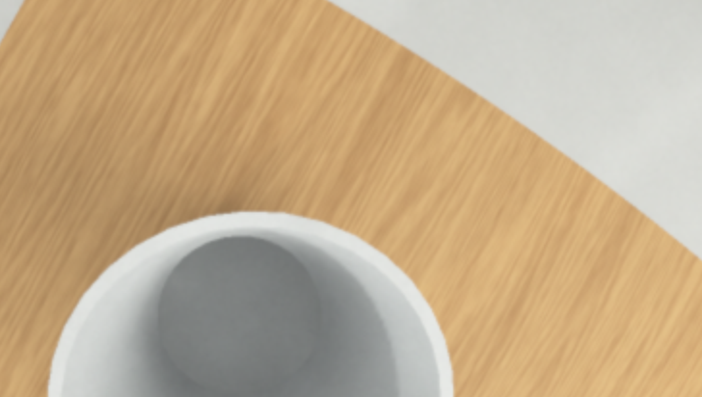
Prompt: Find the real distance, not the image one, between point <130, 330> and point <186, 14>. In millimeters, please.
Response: 108 millimetres

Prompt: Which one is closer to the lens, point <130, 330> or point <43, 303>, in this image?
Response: point <130, 330>

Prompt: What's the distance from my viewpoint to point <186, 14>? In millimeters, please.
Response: 223 millimetres

